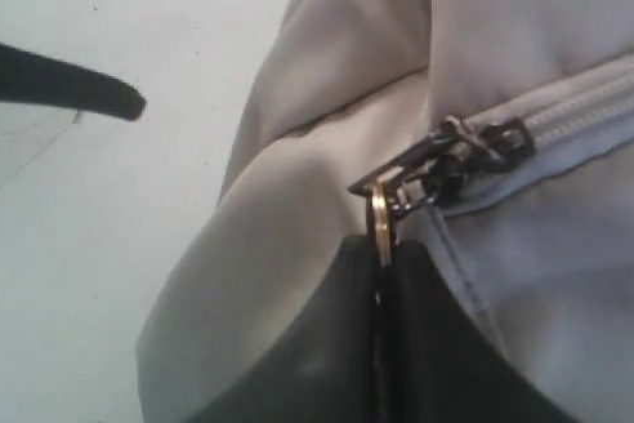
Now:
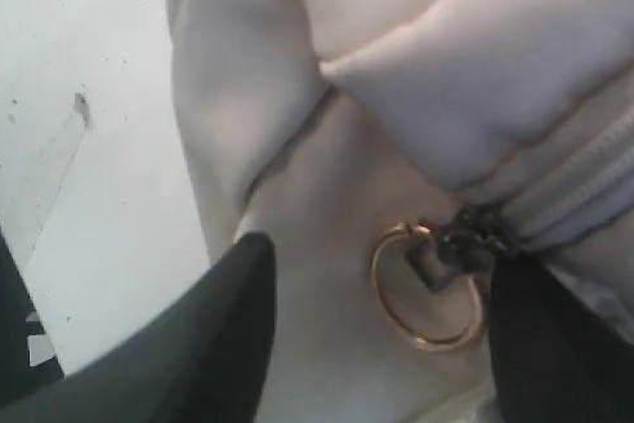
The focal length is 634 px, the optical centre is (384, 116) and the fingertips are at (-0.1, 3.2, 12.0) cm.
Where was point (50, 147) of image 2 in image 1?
[30, 130]
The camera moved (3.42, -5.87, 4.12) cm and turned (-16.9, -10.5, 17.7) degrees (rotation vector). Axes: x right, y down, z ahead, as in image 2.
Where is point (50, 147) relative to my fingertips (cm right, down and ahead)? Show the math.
In image 1: (30, 130)
Lens distortion: small
Without the rotation = (30, 130) rotated by (16.9, 10.5, -17.7) degrees = (157, 33)
Disparity in y = 33 − 147 = -114 px
Pixels from centre = 33 − 116 = -83 px
Depth = (focal length × move down − pixels from centre × move ahead) ÷ disparity = (634 × (-5.87) − (-83) × 4.12) ÷ (-114) = (-3721.58 − (-341.96)) ÷ (-114) = -3379.62 ÷ (-114) = 29.6 cm
Right of the camera ≈ -15.4 cm
Down from the camera ≈ 1.4 cm
From the fingertips = (right, down, depth) − fingertips = (-15.4, 1.4, 29.6) − (-0.1, 3.2, 12.0) = (-15.3, -1.8, 17.6) cm
Would closing now pinch that exact spot? no
